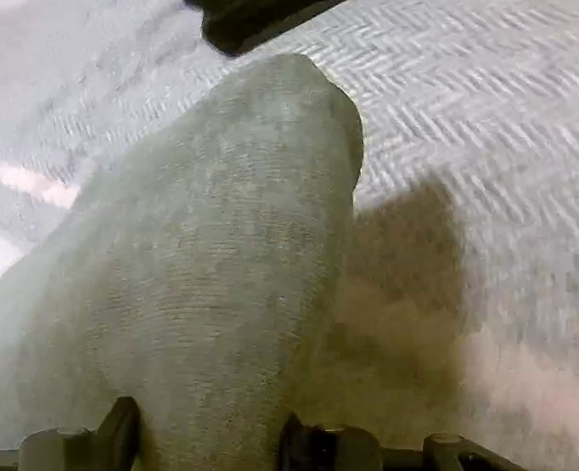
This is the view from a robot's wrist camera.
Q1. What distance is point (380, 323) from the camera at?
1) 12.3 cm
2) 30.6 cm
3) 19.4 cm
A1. 3

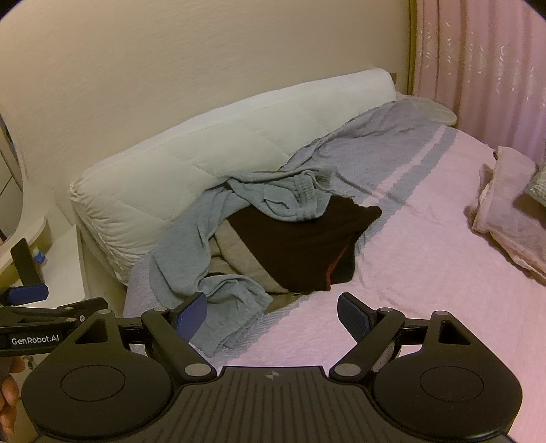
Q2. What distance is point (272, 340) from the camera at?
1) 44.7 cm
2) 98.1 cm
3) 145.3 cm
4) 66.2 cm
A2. 1

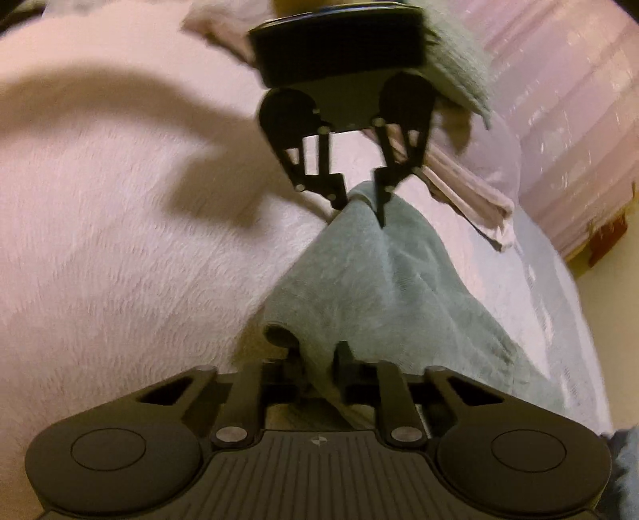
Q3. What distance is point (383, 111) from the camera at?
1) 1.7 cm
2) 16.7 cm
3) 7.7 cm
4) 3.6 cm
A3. 2

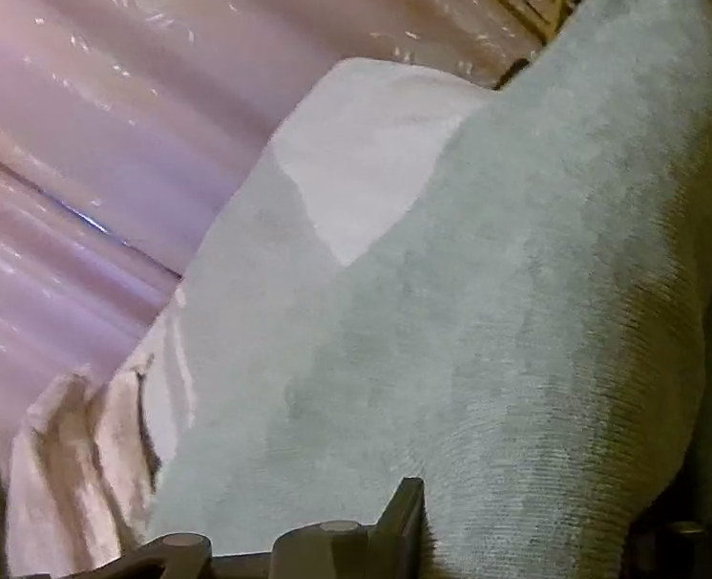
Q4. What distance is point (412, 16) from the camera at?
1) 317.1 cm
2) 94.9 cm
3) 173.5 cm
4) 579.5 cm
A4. 3

